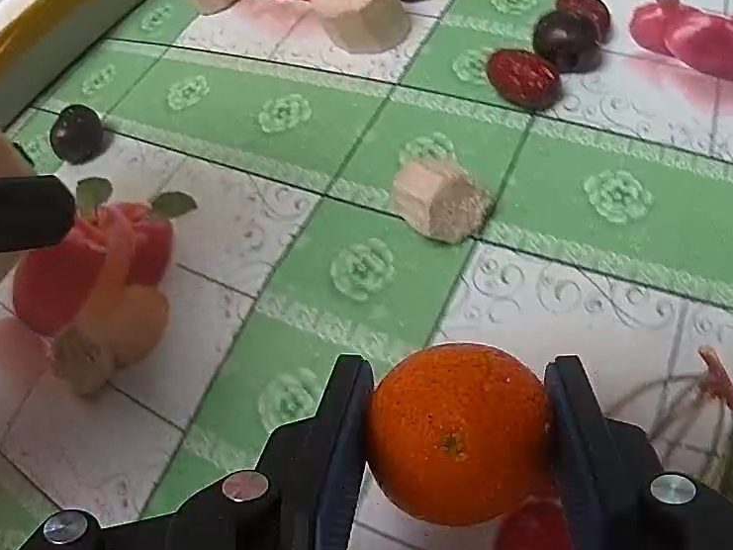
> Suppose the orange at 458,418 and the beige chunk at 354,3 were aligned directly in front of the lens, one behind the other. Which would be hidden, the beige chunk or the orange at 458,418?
The beige chunk
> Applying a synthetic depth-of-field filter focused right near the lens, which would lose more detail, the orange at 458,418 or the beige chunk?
The beige chunk
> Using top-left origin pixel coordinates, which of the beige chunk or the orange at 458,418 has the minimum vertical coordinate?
The beige chunk
